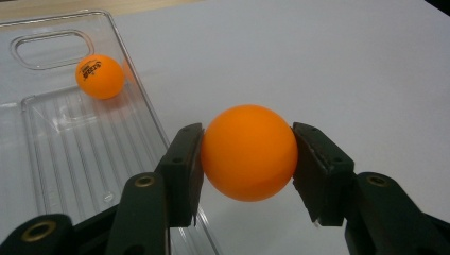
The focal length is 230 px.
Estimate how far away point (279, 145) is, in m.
0.074
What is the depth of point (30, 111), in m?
0.209
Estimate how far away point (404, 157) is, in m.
0.248
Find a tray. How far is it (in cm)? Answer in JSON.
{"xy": [80, 140], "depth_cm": 20.2}
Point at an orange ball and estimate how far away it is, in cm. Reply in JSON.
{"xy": [248, 152], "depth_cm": 7.2}
